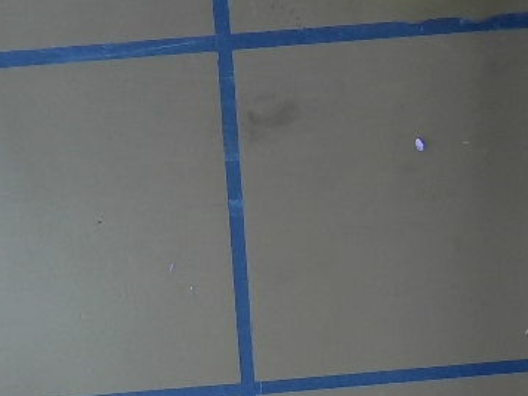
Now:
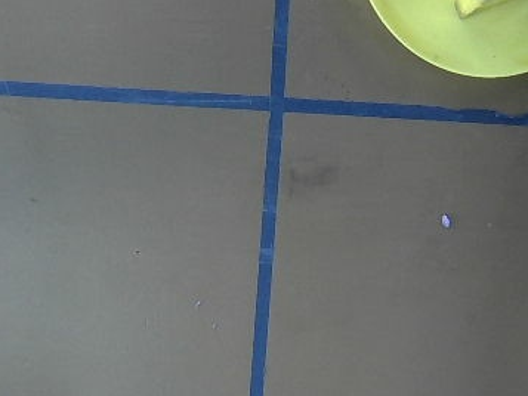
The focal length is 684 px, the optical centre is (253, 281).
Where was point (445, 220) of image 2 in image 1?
[419, 144]
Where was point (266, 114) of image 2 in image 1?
[214, 55]
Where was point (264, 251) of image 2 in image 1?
[232, 203]
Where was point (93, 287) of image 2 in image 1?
[60, 265]
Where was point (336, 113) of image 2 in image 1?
[289, 43]
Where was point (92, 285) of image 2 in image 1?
[58, 264]
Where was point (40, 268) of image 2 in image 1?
[0, 253]
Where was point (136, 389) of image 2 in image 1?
[122, 363]
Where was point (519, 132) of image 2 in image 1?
[487, 38]
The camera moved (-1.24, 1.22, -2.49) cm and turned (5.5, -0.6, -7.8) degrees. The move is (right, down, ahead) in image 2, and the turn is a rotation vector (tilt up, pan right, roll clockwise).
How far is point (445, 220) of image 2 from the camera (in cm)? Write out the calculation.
In image 1: (419, 144)
Lens distortion: small
With the camera's turn undone = (419, 144) rotated by (-5.5, 0.6, 7.8) degrees = (437, 235)
Disparity in y = 235 − 220 = 15 px
Pixels from centre = 235 − 281 = -46 px
Depth = (focal length × move down − pixels from centre × move ahead) ÷ disparity = (684 × 1.22 − (-46) × (-2.49)) ÷ 15 = (834.48 − 114.54) ÷ 15 = 719.94 ÷ 15 = 48.0 cm
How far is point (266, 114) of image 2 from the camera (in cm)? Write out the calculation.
In image 1: (214, 55)
Lens distortion: small
With the camera's turn undone = (214, 55) rotated by (-5.5, 0.6, 7.8) degrees = (248, 123)
Disparity in x = 248 − 266 = -18 px
Pixels from centre = 248 − 253 = -5 px
Depth = (focal length × move right − pixels from centre × move ahead) ÷ disparity = (684 × (-1.24) − (-5) × (-2.49)) ÷ (-18) = (-848.16 − 12.45) ÷ (-18) = -860.61 ÷ (-18) = 47.8 cm
